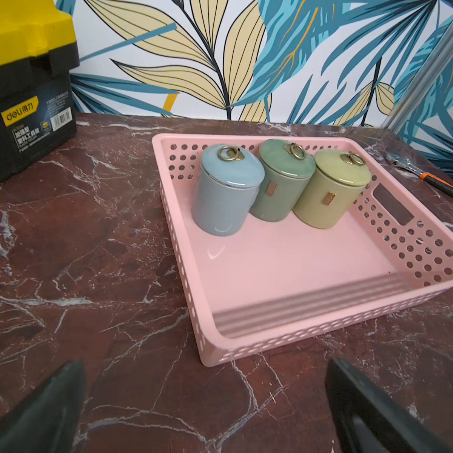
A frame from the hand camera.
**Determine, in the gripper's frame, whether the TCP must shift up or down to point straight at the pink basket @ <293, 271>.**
Down.

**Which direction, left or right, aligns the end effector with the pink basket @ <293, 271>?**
Right.

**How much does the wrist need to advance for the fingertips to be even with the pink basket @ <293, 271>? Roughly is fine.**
21 centimetres.

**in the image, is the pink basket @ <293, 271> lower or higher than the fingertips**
Higher.

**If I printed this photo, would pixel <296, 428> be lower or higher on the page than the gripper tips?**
Lower.

